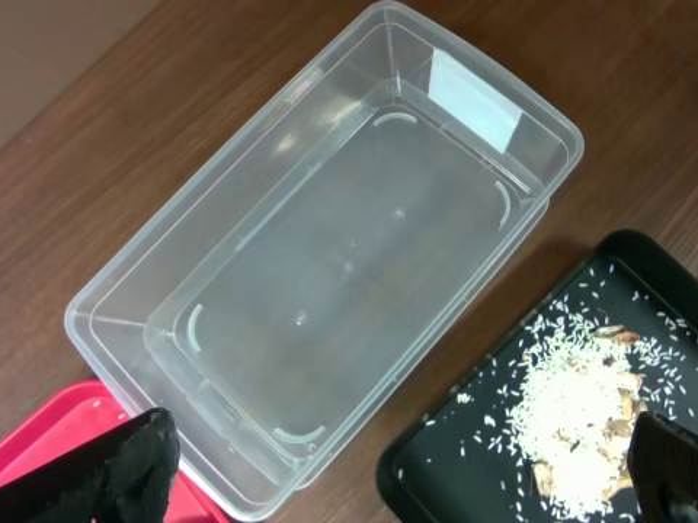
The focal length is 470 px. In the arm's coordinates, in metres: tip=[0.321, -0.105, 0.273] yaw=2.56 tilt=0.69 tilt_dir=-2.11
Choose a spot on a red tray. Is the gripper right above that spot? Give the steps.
Red tray: at (82, 413)
Where the gripper would land: (417, 396)
Offset right in the image ≈ -0.273 m
Offset up in the image ≈ -0.017 m
Image right, in the arm's axes = (cos(yaw), sin(yaw)) = (cos(2.56), sin(2.56)) = (-0.836, 0.549)
Image up, in the arm's axes = (-sin(yaw), cos(yaw)) = (-0.549, -0.836)
Move = offset right * image right + offset up * image up = -0.273 * (-0.836, 0.549) + (-0.017) * (-0.549, -0.836) = (0.238, -0.136) m
Target = tip + move = (0.321, -0.105) + (0.238, -0.136) = (0.559, -0.241) m
Distance to move = sqrt(0.238^2 + (-0.136)^2) = 0.274 m
Lined up (within 0.02 m)? 0.274 >= 0.02, so no
